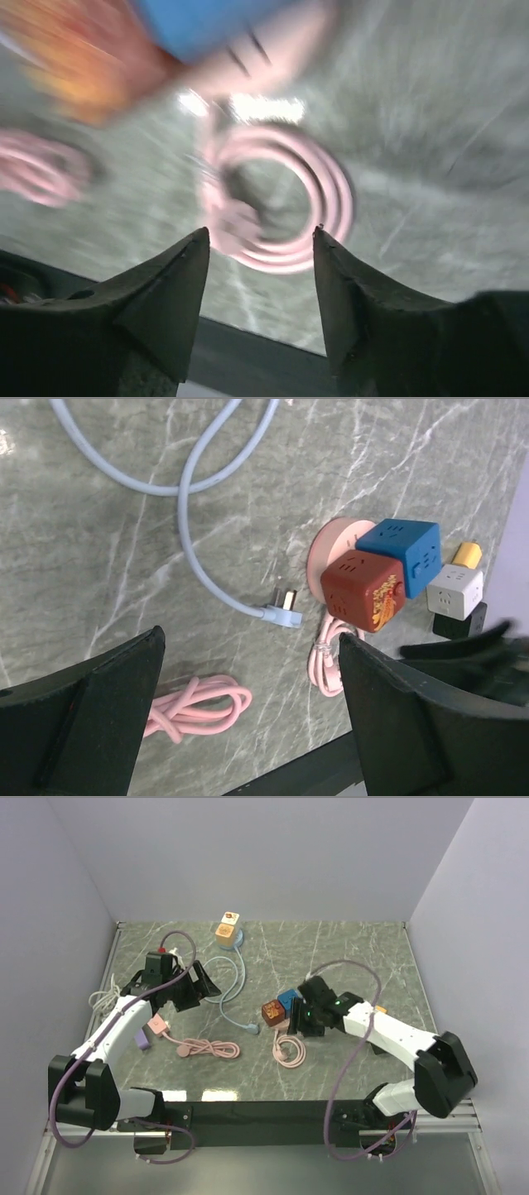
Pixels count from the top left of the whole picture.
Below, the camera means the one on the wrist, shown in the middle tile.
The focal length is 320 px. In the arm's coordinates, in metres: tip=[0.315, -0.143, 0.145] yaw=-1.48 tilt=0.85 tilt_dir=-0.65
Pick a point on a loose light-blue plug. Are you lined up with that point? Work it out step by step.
Loose light-blue plug: at (284, 611)
Going straight down, the gripper lands at: (151, 581)
Gap right in the picture ≈ 0.112 m
Gap up in the picture ≈ -0.038 m
Picture right, in the arm's axes = (cos(yaw), sin(yaw)) = (cos(-1.48), sin(-1.48)) = (0.091, -0.996)
Picture up, in the arm's axes = (-sin(yaw), cos(yaw)) = (0.996, 0.091)
Move = gap right · picture right + gap up · picture up = 0.112 · (0.091, -0.996) + (-0.038) · (0.996, 0.091) = (-0.028, -0.115) m
Goal = tip + move = (0.315, -0.143) + (-0.028, -0.115) = (0.287, -0.258) m
Length of the move = √((-0.028)² + (-0.115)²) = 0.118 m
Lined up (within 0.02 m)? 0.118 ≥ 0.02, so no
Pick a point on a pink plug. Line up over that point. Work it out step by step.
Pink plug: at (335, 548)
Going straight down, the gripper lands at: (151, 581)
Gap right in the picture ≈ 0.172 m
Gap up in the picture ≈ 0.016 m
Picture right, in the arm's axes = (cos(yaw), sin(yaw)) = (cos(-1.48), sin(-1.48)) = (0.091, -0.996)
Picture up, in the arm's axes = (-sin(yaw), cos(yaw)) = (0.996, 0.091)
Move = gap right · picture right + gap up · picture up = 0.172 · (0.091, -0.996) + 0.016 · (0.996, 0.091) = (0.032, -0.170) m
Goal = tip + move = (0.315, -0.143) + (0.032, -0.170) = (0.347, -0.313) m
Length of the move = √(0.032² + (-0.170)²) = 0.173 m
Lined up already (within 0.02 m)? 0.173 ≥ 0.02, so no
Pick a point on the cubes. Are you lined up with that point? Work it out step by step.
Cubes: at (361, 593)
Going straight down, the gripper lands at: (151, 581)
Gap right in the picture ≈ 0.153 m
Gap up in the picture ≈ -0.016 m
Picture right, in the arm's axes = (cos(yaw), sin(yaw)) = (cos(-1.48), sin(-1.48)) = (0.091, -0.996)
Picture up, in the arm's axes = (-sin(yaw), cos(yaw)) = (0.996, 0.091)
Move = gap right · picture right + gap up · picture up = 0.153 · (0.091, -0.996) + (-0.016) · (0.996, 0.091) = (-0.002, -0.154) m
Goal = tip + move = (0.315, -0.143) + (-0.002, -0.154) = (0.313, -0.297) m
Length of the move = √((-0.002)² + (-0.154)²) = 0.154 m
Lined up (within 0.02 m)? 0.154 ≥ 0.02, so no
